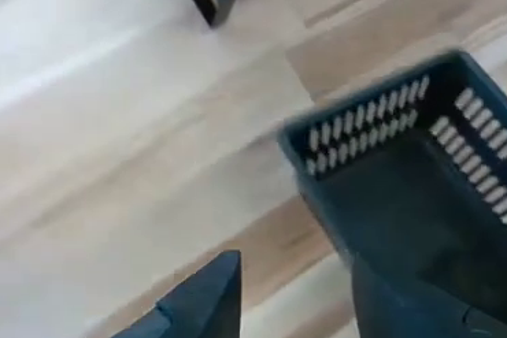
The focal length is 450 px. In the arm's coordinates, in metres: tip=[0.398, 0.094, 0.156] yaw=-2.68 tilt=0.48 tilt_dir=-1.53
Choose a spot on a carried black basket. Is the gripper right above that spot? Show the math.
Carried black basket: at (498, 262)
Where the gripper would land: (225, 250)
Gap right in the picture ≈ 0.172 m
Gap up in the picture ≈ -0.007 m
Picture right, in the arm's axes = (cos(yaw), sin(yaw)) = (cos(-2.68), sin(-2.68)) = (-0.895, -0.445)
Picture up, in the arm's axes = (-sin(yaw), cos(yaw)) = (0.445, -0.895)
Move = gap right × picture right + gap up × picture up = 0.172 × (-0.895, -0.445) + (-0.007) × (0.445, -0.895) = (-0.157, -0.070) m
Target = tip + move = (0.398, 0.094) + (-0.157, -0.070) = (0.241, 0.024) m
Distance to move = √((-0.157)² + (-0.070)²) = 0.172 m
Lined up (within 0.02 m)? 0.172 ≥ 0.02, so no
